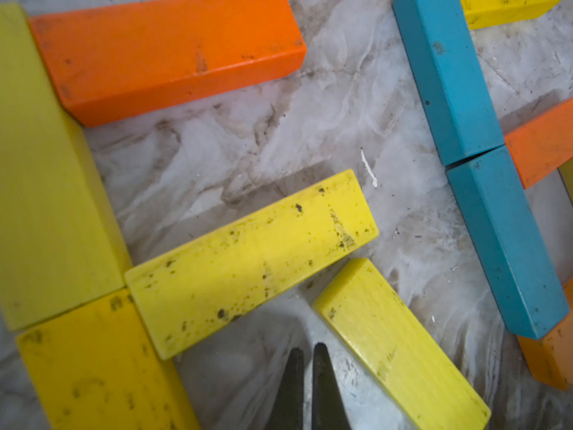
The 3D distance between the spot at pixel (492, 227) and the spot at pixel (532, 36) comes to 143 millimetres.
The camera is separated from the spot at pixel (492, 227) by 111 millimetres.
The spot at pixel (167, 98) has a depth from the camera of 94 millimetres.
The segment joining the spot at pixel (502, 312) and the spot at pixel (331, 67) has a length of 148 millimetres.
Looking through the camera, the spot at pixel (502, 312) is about 120 millimetres away.
